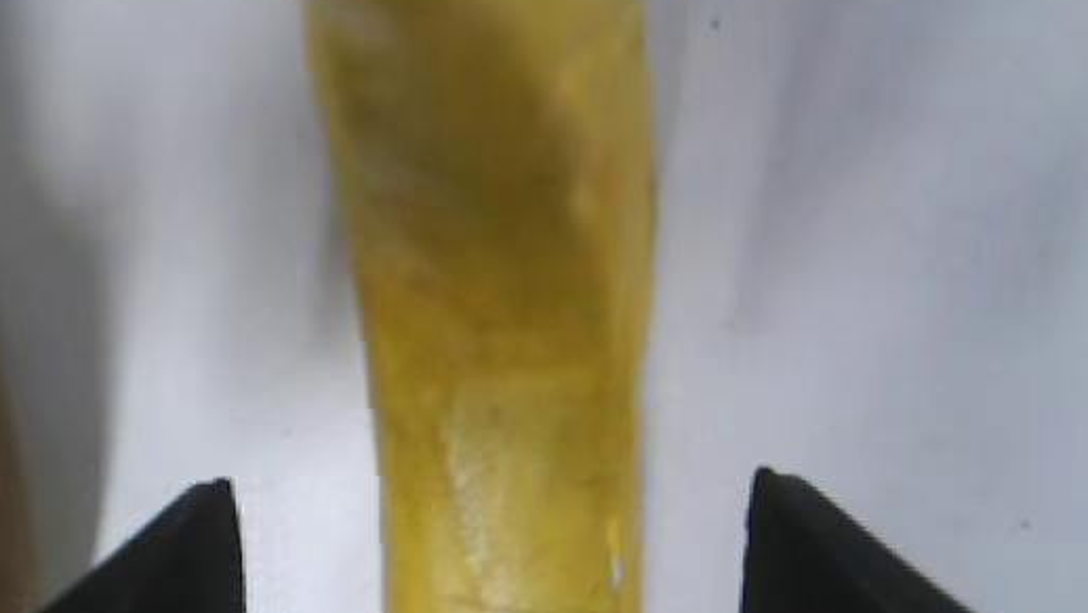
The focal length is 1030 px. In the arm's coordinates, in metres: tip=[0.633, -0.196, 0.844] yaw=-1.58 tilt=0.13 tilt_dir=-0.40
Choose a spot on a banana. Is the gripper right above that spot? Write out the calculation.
Banana: pixel (499, 397)
Going straight down, the gripper lands at: (485, 495)
Gap right in the image ≈ 0.001 m
Gap up in the image ≈ 0.014 m
Image right, in the arm's axes = (cos(yaw), sin(yaw)) = (cos(-1.58), sin(-1.58)) = (-0.009, -1.000)
Image up, in the arm's axes = (-sin(yaw), cos(yaw)) = (1.000, -0.009)
Move = gap right * image right + gap up * image up = 0.001 * (-0.009, -1.000) + 0.014 * (1.000, -0.009) = (0.014, -0.001) m
Target = tip + move = (0.633, -0.196) + (0.014, -0.001) = (0.647, -0.197) m
Length of the move = sqrt(0.014^2 + (-0.001)^2) = 0.014 m
Lined up (within 0.02 m)? 0.014 < 0.02, so yes
